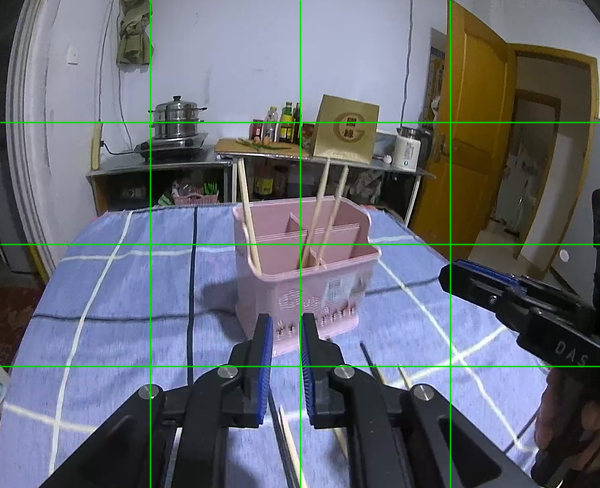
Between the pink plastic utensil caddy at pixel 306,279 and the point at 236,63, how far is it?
1.532 m
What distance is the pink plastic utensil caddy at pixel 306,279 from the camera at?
0.238 m
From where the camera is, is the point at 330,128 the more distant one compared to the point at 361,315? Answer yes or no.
yes
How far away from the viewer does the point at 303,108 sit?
1.449 m
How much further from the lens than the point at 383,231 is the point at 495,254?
1.685 m
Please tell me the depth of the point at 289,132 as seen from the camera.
1.456 m
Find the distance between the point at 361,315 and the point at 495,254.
2.846 m
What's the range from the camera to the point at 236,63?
1.229 m
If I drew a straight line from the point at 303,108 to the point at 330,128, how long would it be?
0.449 m
